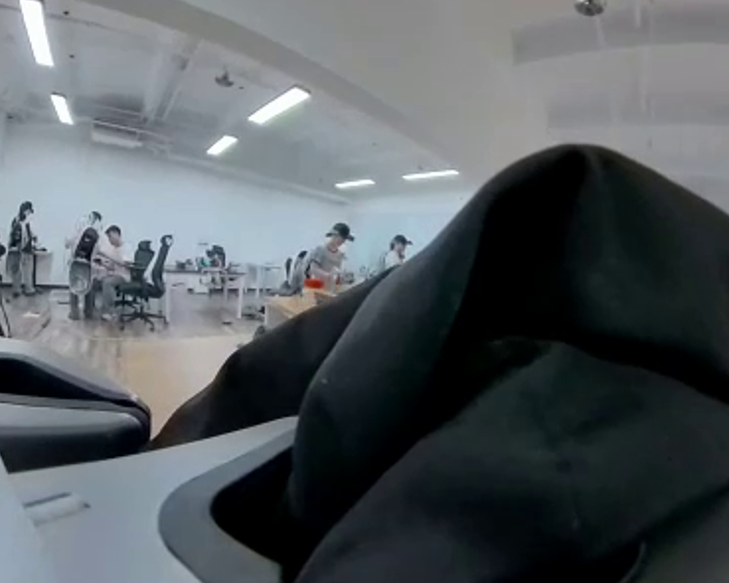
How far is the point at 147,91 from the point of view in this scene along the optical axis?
3439 mm

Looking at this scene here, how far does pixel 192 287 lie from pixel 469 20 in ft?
18.184

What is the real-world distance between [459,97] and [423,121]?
23.39 inches

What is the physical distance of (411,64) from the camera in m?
1.657

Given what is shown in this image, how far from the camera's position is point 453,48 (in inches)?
74.54

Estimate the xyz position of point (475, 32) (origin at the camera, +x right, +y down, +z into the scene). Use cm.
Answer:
(95.2, -234.5, 201.4)

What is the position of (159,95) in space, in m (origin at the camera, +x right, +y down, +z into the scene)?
(-3.223, -2.870, 3.585)

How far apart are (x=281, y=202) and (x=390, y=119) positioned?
4629 mm

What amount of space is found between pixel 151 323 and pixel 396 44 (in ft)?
13.253

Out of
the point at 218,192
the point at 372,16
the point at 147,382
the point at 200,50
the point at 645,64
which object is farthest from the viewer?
the point at 218,192

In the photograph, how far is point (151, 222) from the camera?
4.658m

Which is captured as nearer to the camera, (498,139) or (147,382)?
(147,382)

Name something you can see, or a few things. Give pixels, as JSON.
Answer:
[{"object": "black garment", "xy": [560, 491]}]

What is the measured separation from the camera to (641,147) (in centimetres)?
302.4

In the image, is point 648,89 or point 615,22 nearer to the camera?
point 615,22

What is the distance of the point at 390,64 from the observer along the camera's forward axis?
1541mm

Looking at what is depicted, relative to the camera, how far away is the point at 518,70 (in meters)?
2.599

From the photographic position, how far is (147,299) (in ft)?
11.284
